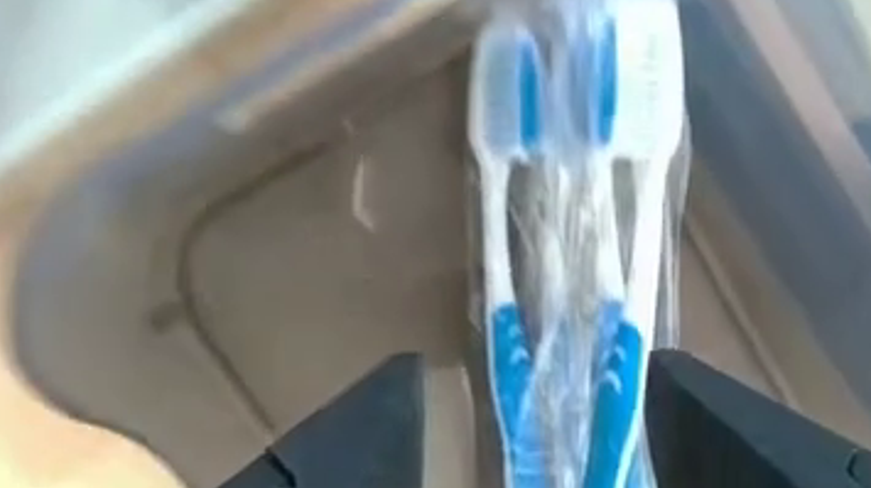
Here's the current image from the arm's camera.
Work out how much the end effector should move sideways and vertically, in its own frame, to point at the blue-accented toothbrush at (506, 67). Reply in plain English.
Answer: The sideways and vertical offset from the gripper's axis to the blue-accented toothbrush at (506, 67) is 0.005 m to the left and 0.033 m up.
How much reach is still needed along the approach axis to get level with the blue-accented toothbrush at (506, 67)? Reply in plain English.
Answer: Along the tool axis, the blue-accented toothbrush at (506, 67) sits beyond the tool tip by 0.078 m.
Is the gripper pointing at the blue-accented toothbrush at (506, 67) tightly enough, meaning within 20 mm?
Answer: No.
